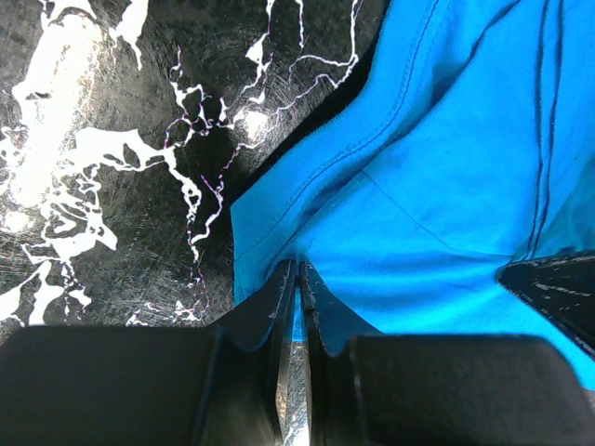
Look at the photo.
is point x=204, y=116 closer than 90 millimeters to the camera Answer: no
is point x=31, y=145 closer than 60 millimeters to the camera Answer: no
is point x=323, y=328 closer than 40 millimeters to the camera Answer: no
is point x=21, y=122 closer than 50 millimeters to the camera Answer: no
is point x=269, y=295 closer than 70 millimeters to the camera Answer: no
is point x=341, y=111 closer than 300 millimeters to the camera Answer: yes
